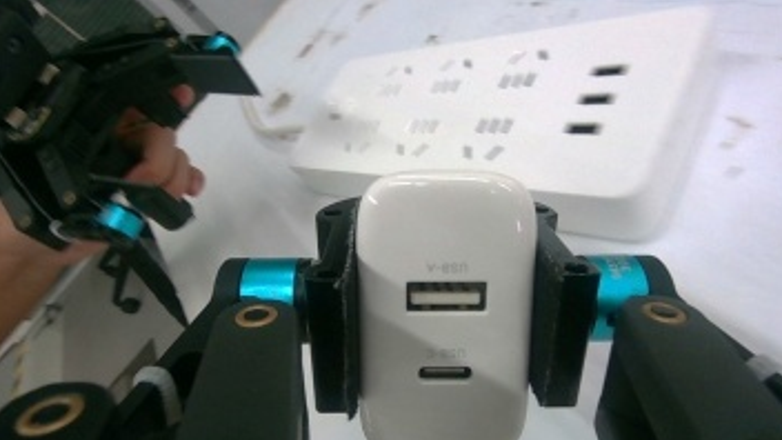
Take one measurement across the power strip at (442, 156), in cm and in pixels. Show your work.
Actual size ≈ 20.5 cm
Opposite edges: (303, 178), (698, 117)
Apparent size = √((698 − 303)² + (178 − 117)²) = 400 px
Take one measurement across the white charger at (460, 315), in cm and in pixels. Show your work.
Actual size ≈ 3.3 cm
Opposite edges: (361, 315), (529, 315)
Apparent size = 529 − 361 = 168 px
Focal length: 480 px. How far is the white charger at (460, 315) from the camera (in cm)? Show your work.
Distance from the camera = focal length × actual size ÷ apparent size = 480 × 3.3 ÷ 168 = 9.4 cm
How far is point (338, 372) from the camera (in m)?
0.090
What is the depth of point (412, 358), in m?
0.097
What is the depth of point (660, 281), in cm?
8.8
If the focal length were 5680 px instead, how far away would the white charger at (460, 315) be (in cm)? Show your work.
Distance from the camera = focal length × actual size ÷ apparent size = 5680 × 3.3 ÷ 168 = 111.6 cm
